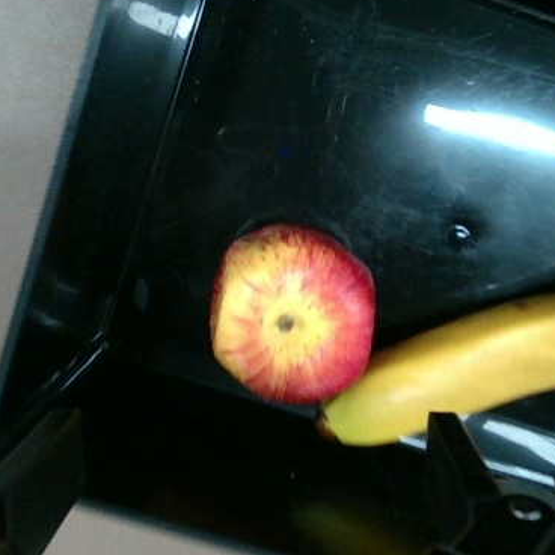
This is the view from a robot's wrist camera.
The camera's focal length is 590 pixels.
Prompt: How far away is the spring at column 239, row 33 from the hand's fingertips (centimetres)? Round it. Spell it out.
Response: spring not found

